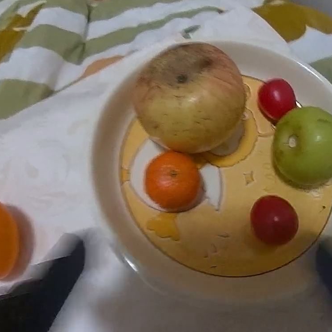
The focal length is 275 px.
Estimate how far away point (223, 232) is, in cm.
17.6
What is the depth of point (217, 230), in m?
0.176
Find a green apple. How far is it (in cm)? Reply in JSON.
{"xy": [310, 144], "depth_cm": 16.0}
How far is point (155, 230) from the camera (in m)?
0.172
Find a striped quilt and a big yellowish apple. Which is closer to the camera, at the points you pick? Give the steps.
Striped quilt: at (25, 33), depth: about 41.4 cm
Big yellowish apple: at (187, 97), depth: about 14.6 cm
Depths: 14.6 < 41.4
Closer: big yellowish apple
